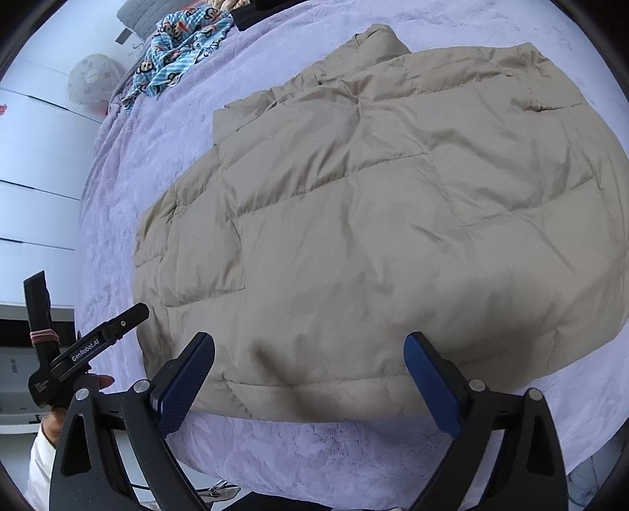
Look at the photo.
What's the camera's distance to the surface at (x=213, y=455)?
about 7.8 inches
Guess how far the surface at (x=349, y=385) is from the lens.
about 4.7 inches
How far does the surface at (x=213, y=455) sit from the surface at (x=415, y=348)?
about 10.3 inches
Check which of the surface at (x=252, y=77) and the surface at (x=415, y=348) is farther from the camera.
the surface at (x=252, y=77)
Would the surface at (x=179, y=144) be farther from the viewpoint than the surface at (x=414, y=177)?
yes
I want to know how far the surface at (x=370, y=179) is from the camera.
about 5.1 inches
Roughly how far is the surface at (x=179, y=144) from the surface at (x=252, y=77) in the actual scene?
about 6.7 inches
